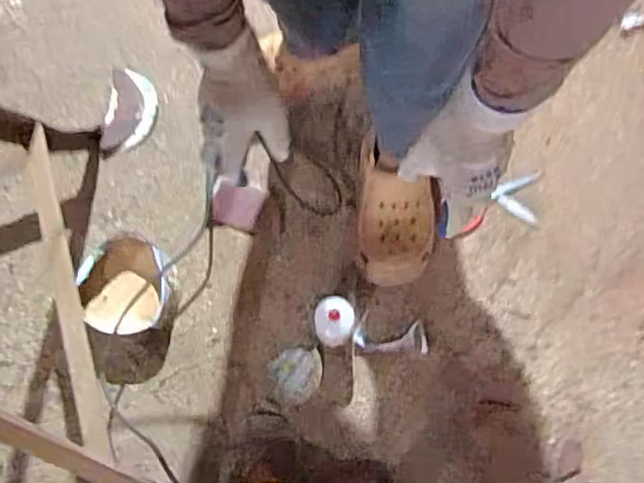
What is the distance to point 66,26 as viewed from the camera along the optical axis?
3.484 ft

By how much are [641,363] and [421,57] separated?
0.559 m

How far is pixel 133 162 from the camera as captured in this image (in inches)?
38.73

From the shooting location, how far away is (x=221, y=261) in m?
0.927

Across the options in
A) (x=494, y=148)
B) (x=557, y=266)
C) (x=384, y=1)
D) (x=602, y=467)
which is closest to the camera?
(x=494, y=148)

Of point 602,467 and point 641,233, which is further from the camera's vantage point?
point 641,233

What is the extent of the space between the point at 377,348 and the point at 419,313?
0.081 meters

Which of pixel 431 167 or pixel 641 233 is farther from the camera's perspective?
pixel 641 233

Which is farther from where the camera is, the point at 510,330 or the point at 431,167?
the point at 510,330

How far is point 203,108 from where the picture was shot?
56.4cm

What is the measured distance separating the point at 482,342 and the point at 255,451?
1.182 feet

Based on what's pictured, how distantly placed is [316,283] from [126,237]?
30.8 cm

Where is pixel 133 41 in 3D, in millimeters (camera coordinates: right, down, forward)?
(-329, -349, 1035)

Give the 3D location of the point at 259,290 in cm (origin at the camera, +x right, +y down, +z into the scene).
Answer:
(-9.6, 7.5, 91.4)

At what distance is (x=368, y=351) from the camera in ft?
2.897

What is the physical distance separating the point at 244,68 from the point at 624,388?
0.701 metres

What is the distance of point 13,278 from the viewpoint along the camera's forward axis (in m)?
0.920

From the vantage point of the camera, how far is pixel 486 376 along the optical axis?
0.874 meters

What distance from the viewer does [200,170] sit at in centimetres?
99.6

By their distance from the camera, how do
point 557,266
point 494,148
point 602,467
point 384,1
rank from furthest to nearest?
point 557,266, point 602,467, point 384,1, point 494,148

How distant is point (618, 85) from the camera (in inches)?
39.38

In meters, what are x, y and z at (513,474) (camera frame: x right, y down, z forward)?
(0.258, 0.315, 0.834)

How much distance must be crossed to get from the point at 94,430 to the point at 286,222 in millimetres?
427
